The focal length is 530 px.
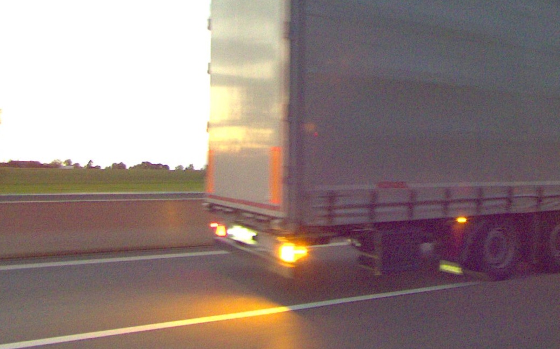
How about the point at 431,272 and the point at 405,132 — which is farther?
the point at 431,272

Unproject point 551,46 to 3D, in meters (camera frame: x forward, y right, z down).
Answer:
(7.12, 3.78, -1.71)

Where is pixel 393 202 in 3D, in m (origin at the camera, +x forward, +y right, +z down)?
(5.89, 1.28, 0.30)

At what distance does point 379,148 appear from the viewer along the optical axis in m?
5.82

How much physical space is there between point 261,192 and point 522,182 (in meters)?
3.76

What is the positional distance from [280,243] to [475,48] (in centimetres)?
345

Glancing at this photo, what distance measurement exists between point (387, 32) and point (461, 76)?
4.00 feet

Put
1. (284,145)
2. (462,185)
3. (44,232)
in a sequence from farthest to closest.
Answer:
(44,232) > (462,185) > (284,145)

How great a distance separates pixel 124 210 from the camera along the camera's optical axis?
4.69m

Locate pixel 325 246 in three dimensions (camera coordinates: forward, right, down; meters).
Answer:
(5.71, 0.50, 0.74)

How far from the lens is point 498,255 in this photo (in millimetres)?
6855

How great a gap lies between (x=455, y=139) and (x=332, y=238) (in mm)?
1902

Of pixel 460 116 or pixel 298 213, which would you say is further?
pixel 460 116

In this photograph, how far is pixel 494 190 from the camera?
667 centimetres

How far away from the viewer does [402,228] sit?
5.98 meters

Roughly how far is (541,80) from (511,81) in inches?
25.6

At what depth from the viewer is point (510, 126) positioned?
6754 mm

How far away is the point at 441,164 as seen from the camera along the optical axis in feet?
20.5

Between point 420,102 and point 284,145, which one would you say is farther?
point 420,102

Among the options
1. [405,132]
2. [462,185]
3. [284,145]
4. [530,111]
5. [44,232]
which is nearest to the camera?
[284,145]

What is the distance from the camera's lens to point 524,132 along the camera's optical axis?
684 centimetres

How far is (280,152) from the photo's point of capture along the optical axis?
538 centimetres

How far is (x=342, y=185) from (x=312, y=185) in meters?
0.38
